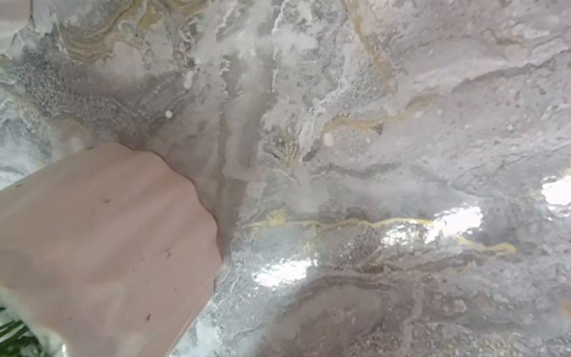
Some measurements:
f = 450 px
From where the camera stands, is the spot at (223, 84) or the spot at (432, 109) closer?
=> Between the spot at (432, 109) and the spot at (223, 84), the nearer to the camera turns out to be the spot at (432, 109).
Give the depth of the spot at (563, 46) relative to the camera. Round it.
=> Looking through the camera, the spot at (563, 46) is about 13 cm away.
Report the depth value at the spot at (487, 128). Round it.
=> The depth of the spot at (487, 128) is 15 cm.
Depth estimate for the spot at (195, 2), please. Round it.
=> The camera sees the spot at (195, 2) at a depth of 18 cm.
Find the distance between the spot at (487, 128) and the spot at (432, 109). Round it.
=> The distance of the spot at (487, 128) from the spot at (432, 109) is about 2 cm.
